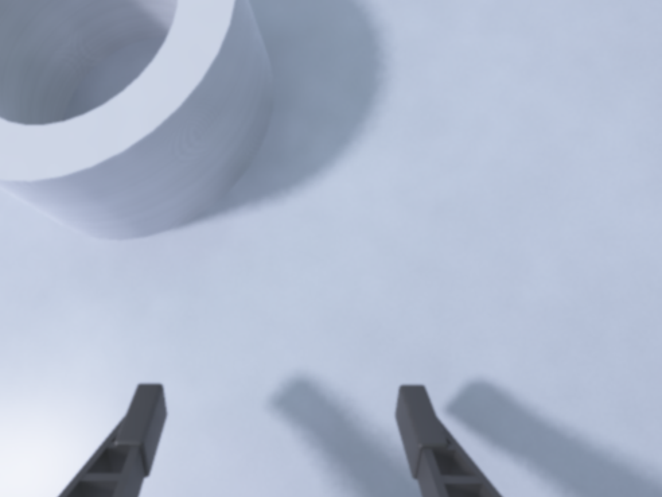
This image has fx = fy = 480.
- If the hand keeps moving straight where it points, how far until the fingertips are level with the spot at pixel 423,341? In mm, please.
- That'd be 24 millimeters.
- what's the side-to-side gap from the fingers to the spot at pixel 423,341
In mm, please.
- I'd say 43 millimeters right.
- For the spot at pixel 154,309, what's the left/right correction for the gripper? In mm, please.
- Something like 45 millimeters left.
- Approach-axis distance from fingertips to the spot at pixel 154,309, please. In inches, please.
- 1.9 inches along the approach axis.
